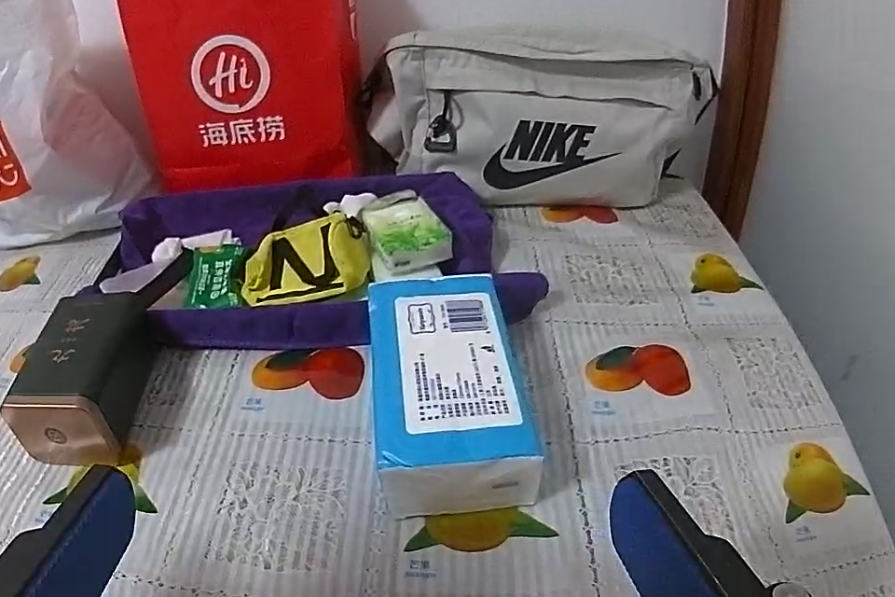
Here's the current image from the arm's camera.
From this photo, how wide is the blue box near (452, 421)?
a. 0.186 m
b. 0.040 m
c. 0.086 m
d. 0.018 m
c

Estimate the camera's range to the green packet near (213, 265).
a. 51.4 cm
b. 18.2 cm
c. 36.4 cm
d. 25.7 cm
a

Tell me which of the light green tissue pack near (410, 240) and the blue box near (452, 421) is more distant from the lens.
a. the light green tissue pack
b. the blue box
a

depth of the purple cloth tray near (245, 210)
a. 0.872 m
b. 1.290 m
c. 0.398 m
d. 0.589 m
d

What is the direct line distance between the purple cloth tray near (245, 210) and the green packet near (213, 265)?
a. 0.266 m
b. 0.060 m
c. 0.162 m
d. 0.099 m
d

